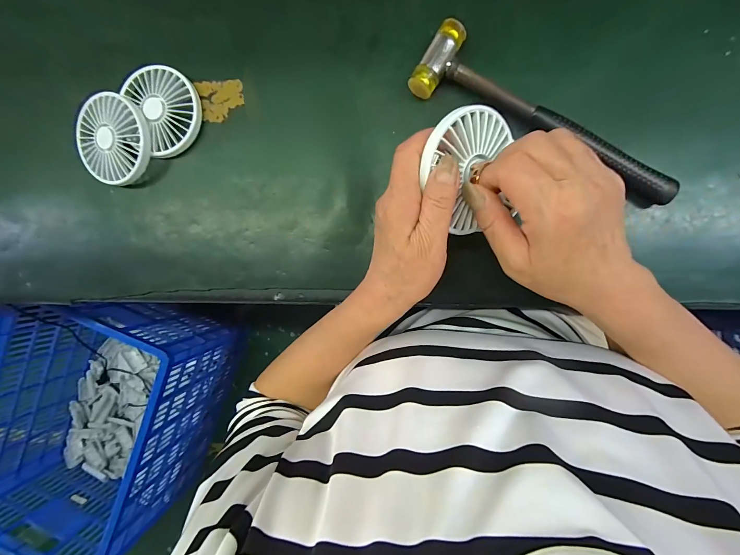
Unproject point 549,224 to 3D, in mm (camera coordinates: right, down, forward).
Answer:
(101, -30, 177)

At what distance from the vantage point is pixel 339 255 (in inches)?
12.26

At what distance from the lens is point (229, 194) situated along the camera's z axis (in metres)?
0.328

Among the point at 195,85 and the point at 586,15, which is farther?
the point at 195,85

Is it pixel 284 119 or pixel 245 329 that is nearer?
pixel 284 119

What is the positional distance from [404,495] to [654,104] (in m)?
0.361

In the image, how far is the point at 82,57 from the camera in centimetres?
33.5

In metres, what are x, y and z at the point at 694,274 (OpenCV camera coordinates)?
(0.281, -0.003, 0.273)

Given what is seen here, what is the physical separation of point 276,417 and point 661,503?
24.7cm

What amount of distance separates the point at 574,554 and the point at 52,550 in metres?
1.179

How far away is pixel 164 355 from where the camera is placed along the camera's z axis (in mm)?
706

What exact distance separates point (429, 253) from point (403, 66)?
0.672 feet

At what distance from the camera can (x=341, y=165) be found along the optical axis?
30.3cm

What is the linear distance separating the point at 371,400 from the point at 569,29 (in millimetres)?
364

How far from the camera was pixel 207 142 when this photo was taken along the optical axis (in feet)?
1.086

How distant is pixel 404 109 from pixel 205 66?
0.684 feet

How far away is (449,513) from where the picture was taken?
0.148 metres

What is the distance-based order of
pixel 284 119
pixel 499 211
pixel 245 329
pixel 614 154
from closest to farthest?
1. pixel 499 211
2. pixel 614 154
3. pixel 284 119
4. pixel 245 329

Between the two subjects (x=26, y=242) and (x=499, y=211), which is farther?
(x=26, y=242)

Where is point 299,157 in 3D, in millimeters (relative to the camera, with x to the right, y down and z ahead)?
(-69, -118, 311)

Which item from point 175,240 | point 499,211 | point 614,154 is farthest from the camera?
point 175,240

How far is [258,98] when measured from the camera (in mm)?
315

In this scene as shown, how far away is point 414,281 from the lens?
21.4cm
